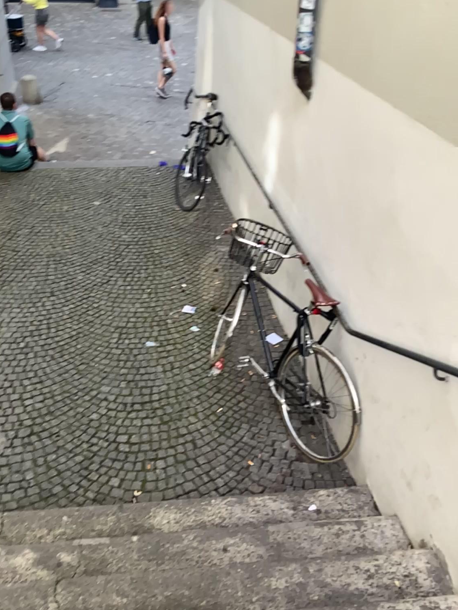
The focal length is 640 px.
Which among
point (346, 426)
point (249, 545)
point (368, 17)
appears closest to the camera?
point (249, 545)

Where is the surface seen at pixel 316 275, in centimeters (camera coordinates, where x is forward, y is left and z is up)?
(427, -58, 20)

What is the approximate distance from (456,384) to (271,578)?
3.45 feet

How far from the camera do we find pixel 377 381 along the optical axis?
3274 mm

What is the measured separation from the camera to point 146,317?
4983 millimetres

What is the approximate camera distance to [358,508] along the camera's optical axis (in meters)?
3.15

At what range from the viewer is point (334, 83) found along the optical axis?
3652 mm

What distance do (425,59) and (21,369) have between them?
3194mm

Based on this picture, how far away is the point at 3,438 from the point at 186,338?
148cm

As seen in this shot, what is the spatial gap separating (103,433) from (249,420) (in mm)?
899

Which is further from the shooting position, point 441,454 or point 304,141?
point 304,141

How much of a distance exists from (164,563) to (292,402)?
68.6 inches

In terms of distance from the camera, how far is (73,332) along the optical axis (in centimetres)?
478

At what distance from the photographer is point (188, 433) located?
393cm

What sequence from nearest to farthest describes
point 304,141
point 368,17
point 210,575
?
point 210,575 < point 368,17 < point 304,141

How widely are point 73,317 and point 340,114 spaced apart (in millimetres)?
2558

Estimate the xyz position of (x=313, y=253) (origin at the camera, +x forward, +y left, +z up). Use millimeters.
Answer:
(4307, -567, 344)

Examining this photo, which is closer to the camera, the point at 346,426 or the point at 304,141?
the point at 346,426

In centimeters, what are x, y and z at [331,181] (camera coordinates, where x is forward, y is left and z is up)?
(384, -62, 74)

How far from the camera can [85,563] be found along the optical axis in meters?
2.72

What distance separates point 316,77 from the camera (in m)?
3.98

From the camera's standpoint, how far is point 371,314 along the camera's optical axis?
3325mm

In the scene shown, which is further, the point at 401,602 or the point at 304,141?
the point at 304,141
